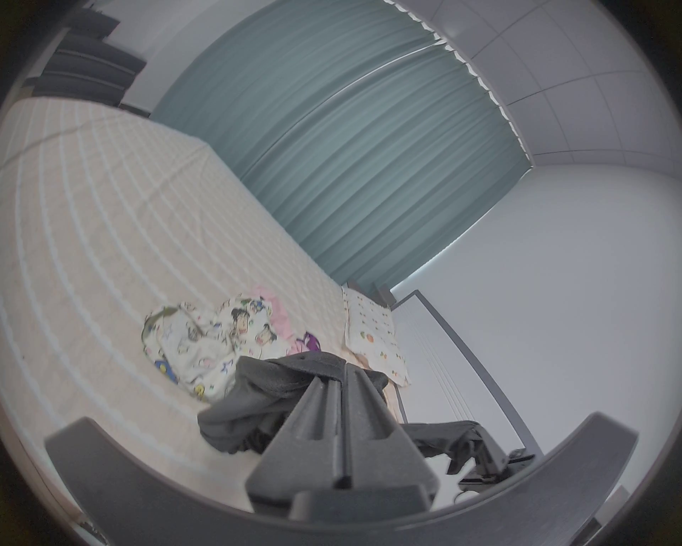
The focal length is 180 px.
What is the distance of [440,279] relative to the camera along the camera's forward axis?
4.463 ft

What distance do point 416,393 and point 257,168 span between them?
1961mm

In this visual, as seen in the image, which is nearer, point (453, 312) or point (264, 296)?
point (264, 296)

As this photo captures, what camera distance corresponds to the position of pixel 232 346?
28.8cm

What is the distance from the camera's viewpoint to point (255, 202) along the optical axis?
3.704ft

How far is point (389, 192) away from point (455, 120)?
99.7 centimetres

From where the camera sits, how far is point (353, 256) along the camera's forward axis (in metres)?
1.688

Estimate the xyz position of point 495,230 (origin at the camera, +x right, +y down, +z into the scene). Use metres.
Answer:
(1.309, -0.357, 1.242)

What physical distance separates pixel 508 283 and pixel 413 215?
963mm

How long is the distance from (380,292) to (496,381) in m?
1.200

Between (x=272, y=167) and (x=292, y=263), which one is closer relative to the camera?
(x=292, y=263)

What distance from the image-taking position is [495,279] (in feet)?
3.104

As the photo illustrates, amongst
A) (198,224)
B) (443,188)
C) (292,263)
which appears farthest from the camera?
(443,188)

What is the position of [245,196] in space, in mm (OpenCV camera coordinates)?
(-597, -488, 1049)

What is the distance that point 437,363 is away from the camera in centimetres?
82.8

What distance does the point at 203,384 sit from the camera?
8.51 inches

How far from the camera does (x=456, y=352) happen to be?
80.2 centimetres

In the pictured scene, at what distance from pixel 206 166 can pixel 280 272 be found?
0.757 meters

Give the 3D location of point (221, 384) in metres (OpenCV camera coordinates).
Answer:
(-0.186, 0.176, 0.232)

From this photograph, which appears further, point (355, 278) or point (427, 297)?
point (355, 278)

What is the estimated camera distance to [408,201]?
150.4 cm

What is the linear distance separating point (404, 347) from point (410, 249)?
3.102 feet

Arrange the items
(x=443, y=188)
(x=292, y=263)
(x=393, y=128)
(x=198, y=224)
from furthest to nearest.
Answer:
(x=443, y=188)
(x=393, y=128)
(x=292, y=263)
(x=198, y=224)
